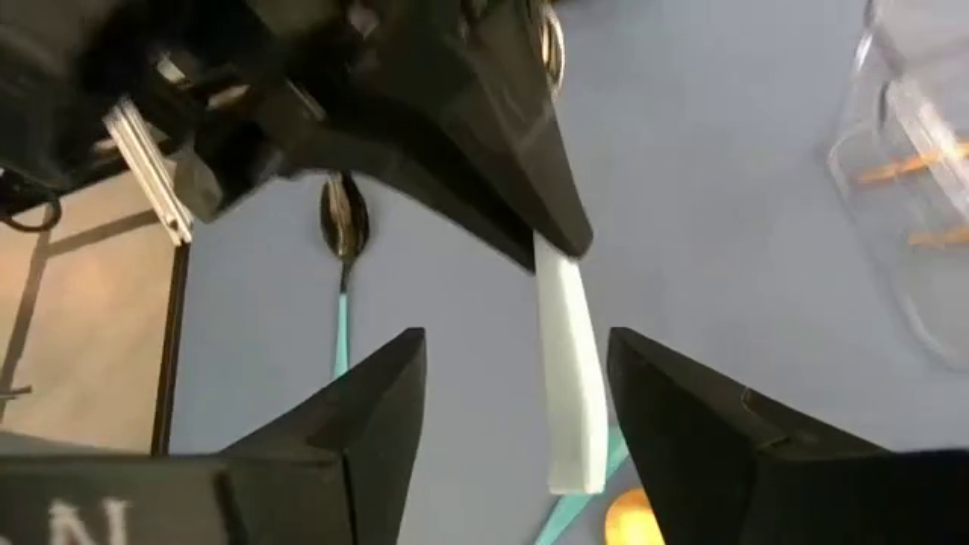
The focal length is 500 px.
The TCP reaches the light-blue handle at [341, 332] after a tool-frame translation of 0.109 meters left, 0.107 meters down and 0.211 meters forward.
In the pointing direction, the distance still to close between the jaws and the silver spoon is 0.252 meters.
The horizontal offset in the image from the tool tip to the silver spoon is 0.111 meters left.
